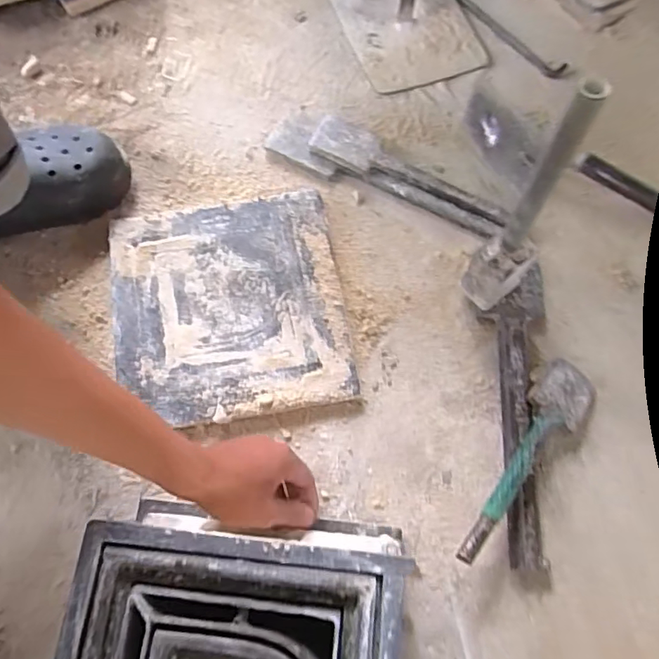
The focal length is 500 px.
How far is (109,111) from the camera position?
65.0cm

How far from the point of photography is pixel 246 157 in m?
0.632

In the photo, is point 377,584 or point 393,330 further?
point 393,330

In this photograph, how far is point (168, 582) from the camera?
35.7 centimetres

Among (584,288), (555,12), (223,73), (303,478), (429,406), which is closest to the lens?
(303,478)

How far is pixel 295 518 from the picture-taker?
44.3 cm

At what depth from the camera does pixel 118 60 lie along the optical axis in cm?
67.8

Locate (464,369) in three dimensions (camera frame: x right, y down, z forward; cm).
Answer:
(14.6, 4.3, 54.2)

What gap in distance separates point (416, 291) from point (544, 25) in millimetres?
484

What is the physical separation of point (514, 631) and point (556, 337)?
0.983 feet

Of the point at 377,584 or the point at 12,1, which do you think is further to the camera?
the point at 12,1

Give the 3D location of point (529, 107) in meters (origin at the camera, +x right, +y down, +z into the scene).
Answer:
(0.269, -0.299, 0.673)

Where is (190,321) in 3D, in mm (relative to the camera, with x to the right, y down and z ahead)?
(-151, -9, 544)

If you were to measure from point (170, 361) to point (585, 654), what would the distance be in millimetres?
482

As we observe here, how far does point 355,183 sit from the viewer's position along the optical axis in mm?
617

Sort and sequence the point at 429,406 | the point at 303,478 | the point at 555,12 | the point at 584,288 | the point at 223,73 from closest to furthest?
the point at 303,478
the point at 429,406
the point at 584,288
the point at 223,73
the point at 555,12

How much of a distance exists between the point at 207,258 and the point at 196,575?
1.101ft

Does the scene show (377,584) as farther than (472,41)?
No

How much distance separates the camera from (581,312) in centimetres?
57.6

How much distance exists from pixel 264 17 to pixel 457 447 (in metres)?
0.637

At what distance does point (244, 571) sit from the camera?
34.8 centimetres

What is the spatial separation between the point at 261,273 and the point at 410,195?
209 millimetres

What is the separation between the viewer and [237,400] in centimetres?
51.5
